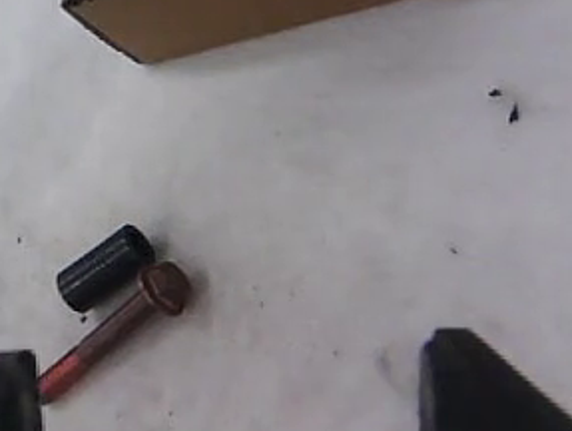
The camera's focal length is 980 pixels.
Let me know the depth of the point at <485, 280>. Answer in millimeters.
290 millimeters.
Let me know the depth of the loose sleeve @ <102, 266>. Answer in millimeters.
342 millimeters.
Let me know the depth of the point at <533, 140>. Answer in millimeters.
296 millimeters.
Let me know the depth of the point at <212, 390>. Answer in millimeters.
320 millimeters.
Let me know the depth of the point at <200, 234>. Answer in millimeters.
343 millimeters.
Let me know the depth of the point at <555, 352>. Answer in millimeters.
273 millimeters.
